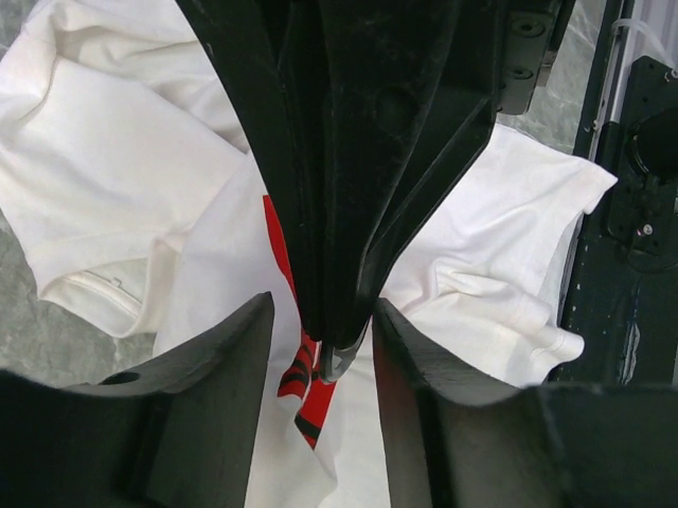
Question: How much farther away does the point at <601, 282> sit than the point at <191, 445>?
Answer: The front-to-back separation from the point at <191, 445> back to the point at <601, 282> is 31.0 cm.

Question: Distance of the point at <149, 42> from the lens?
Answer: The z-distance from the camera to the point at <149, 42> is 30.6 cm.

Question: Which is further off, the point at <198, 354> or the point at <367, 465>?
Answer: In terms of distance to the camera, between the point at <198, 354> and the point at <367, 465> the larger belongs to the point at <367, 465>.

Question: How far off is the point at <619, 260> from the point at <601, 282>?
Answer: Straight-line distance, the point at <601, 282> to the point at <619, 260>: 2.9 cm.

